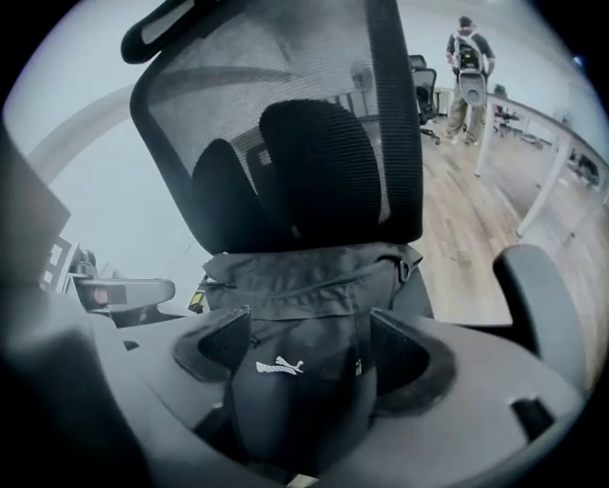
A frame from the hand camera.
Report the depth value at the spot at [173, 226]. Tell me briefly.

Estimated at 30.4 inches.

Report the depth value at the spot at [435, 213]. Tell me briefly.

Estimated at 29.6 inches.

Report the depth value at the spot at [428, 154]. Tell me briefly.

Estimated at 45.7 inches.

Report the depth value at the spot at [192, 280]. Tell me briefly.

Estimated at 35.3 inches.

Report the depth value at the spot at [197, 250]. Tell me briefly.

Estimated at 36.8 inches.

